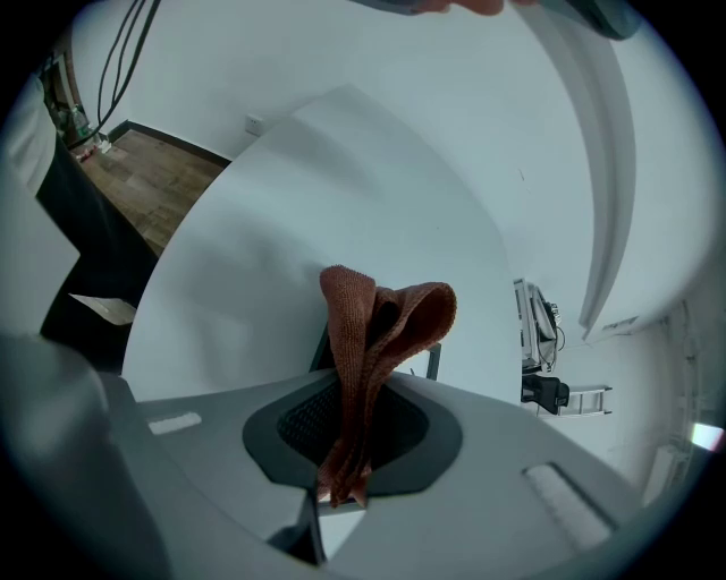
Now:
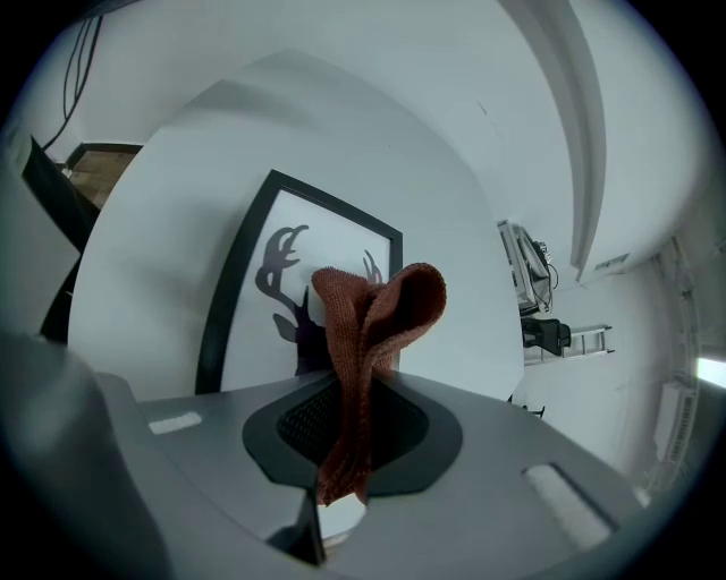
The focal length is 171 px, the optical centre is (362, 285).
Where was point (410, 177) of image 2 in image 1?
[451, 264]
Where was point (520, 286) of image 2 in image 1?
[526, 345]
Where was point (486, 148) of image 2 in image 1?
[516, 212]
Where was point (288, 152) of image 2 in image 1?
[353, 252]
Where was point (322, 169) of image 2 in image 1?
[383, 273]
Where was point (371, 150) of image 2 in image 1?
[423, 236]
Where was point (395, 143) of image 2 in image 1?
[441, 220]
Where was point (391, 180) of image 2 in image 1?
[437, 274]
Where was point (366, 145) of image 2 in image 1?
[419, 231]
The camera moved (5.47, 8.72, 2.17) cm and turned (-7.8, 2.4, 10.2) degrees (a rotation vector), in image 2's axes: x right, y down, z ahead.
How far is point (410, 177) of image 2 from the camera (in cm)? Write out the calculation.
Match in image 1: (451, 264)
Lens distortion: too large to triangulate
Depth ≈ 27.2 cm
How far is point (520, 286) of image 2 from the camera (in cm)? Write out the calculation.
Match in image 1: (526, 345)
Lens distortion: too large to triangulate
Depth ≈ 91.2 cm
